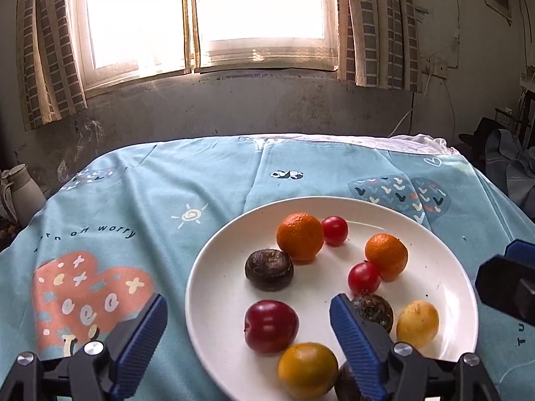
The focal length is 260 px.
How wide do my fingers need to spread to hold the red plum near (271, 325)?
3.7 centimeters.
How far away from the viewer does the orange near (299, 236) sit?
23.8 centimeters.
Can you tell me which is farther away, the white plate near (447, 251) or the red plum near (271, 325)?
The white plate.
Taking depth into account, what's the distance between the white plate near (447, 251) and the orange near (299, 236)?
15.9 centimeters.
